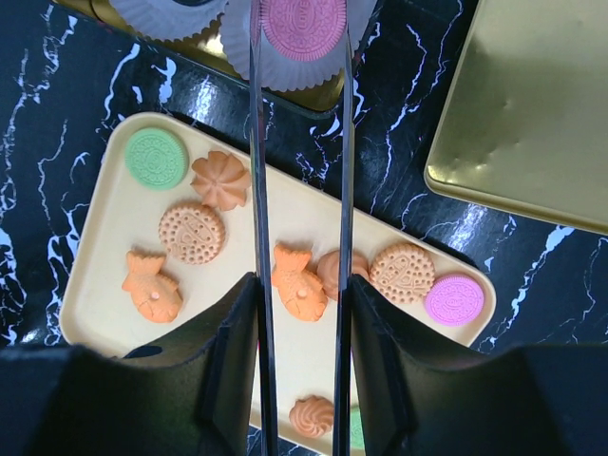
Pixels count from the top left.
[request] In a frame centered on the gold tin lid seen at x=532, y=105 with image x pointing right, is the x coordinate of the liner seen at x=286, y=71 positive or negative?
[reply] negative
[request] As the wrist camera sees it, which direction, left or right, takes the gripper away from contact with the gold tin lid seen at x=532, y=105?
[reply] left
